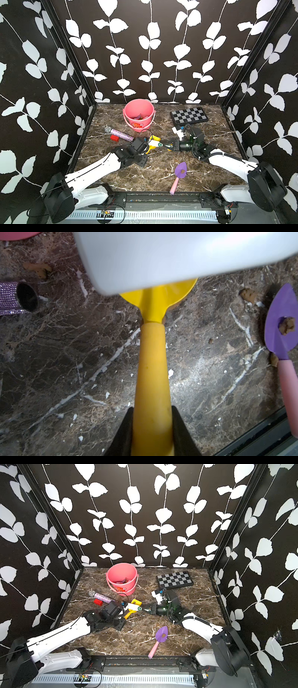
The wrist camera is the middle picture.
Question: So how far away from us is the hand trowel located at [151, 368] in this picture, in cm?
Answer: approx. 7.5 centimetres

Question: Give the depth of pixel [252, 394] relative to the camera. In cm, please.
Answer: approx. 20.9 centimetres

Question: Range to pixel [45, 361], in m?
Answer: approx. 0.183 metres

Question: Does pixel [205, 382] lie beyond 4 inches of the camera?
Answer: yes

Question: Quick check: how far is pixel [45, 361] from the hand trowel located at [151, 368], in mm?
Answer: approx. 186 millimetres

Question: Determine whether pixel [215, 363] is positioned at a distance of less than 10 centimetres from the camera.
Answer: no

